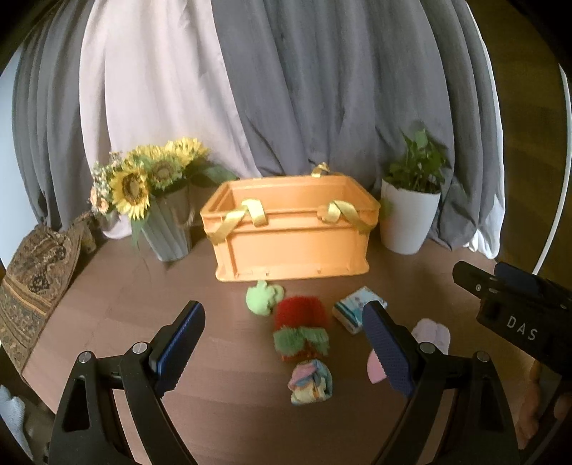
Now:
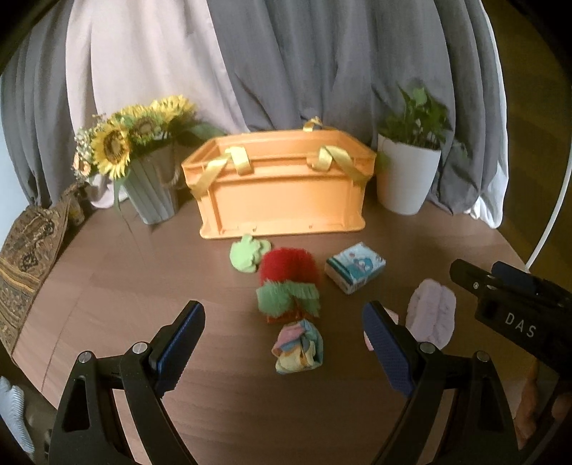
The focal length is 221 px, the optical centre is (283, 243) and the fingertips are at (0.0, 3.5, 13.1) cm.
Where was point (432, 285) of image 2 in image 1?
[429, 324]
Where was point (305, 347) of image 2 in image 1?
[317, 382]
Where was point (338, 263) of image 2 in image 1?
[344, 307]
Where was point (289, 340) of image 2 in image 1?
[303, 377]
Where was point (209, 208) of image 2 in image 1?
[225, 254]
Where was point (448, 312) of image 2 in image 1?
[442, 347]
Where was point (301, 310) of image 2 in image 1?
[312, 350]
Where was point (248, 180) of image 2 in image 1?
[263, 231]
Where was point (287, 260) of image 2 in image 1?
[301, 308]
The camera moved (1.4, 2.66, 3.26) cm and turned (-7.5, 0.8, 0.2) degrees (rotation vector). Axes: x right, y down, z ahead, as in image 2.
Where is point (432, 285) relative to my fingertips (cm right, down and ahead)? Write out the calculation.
Match in image 1: (429, 324)
Lens distortion: too large to triangulate
Estimated depth ≈ 22.5 cm
Right of the camera ≈ 18.6 cm
Down from the camera ≈ 5.2 cm
Offset = (right, down, depth) − fingertips = (18.6, 5.2, 22.5) − (0.0, 3.5, 13.1) = (18.6, 1.7, 9.4) cm
Would the fingertips close on that exact spot? no
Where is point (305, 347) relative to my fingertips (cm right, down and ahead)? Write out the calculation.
Match in image 1: (317, 382)
Lens distortion: too large to triangulate
Estimated depth ≈ 18.5 cm
Right of the camera ≈ 2.0 cm
Down from the camera ≈ 9.5 cm
Offset = (right, down, depth) − fingertips = (2.0, 9.5, 18.5) − (0.0, 3.5, 13.1) = (2.0, 6.0, 5.4) cm
Would the fingertips close on that exact spot? no
